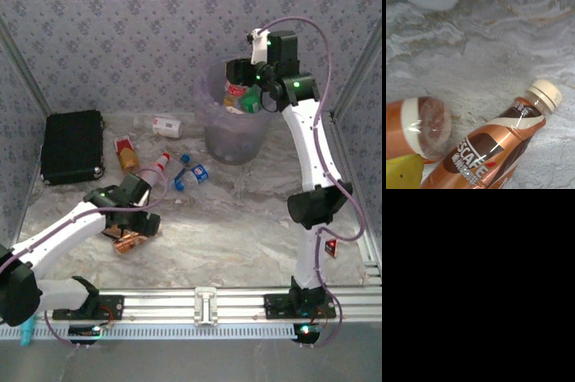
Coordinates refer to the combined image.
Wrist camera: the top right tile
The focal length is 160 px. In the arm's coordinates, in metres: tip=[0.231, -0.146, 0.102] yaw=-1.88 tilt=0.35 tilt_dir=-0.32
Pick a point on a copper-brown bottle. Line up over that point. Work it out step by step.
Copper-brown bottle: pixel (488, 155)
Spot straight below the gripper: (500, 137)
Error right in the image: about -0.010 m
Error up in the image: about -0.013 m
Image right, in the arm's axes = (cos(yaw), sin(yaw)) = (cos(-1.88), sin(-1.88)) = (-0.304, -0.953)
Image up, in the arm's axes = (-sin(yaw), cos(yaw)) = (0.953, -0.304)
Move = error right * image right + error up * image up = -0.010 * (-0.304, -0.953) + (-0.013) * (0.953, -0.304) = (-0.009, 0.013) m
Goal = tip + move = (0.231, -0.146) + (-0.009, 0.013) = (0.222, -0.133) m
Distance to move = sqrt((-0.009)^2 + 0.013^2) = 0.016 m
Lined up before moving (within 0.02 m)? 0.016 < 0.02, so yes
